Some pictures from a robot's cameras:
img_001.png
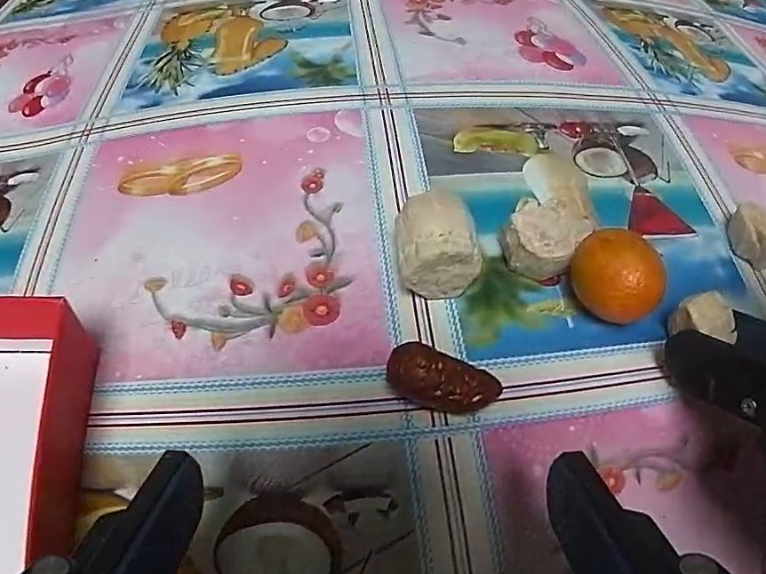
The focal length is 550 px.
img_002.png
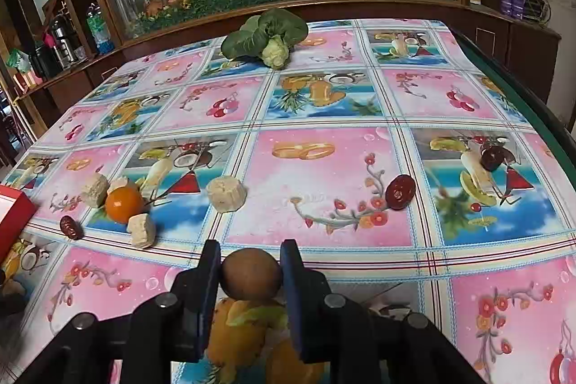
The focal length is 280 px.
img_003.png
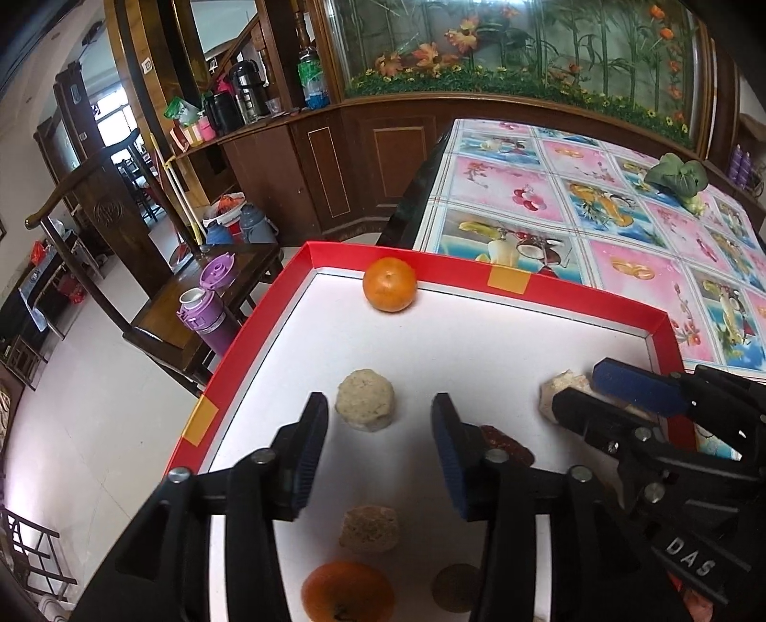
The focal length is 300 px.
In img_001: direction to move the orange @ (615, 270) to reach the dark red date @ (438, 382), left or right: left
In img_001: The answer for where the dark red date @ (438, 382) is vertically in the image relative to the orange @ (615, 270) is down.
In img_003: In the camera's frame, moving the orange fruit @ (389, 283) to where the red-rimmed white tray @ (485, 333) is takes 5.6 centimetres to the right, 2.8 centimetres down and 0.0 centimetres forward.
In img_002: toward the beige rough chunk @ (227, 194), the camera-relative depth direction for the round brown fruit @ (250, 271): farther
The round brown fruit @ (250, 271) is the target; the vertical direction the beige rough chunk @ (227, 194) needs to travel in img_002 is down.
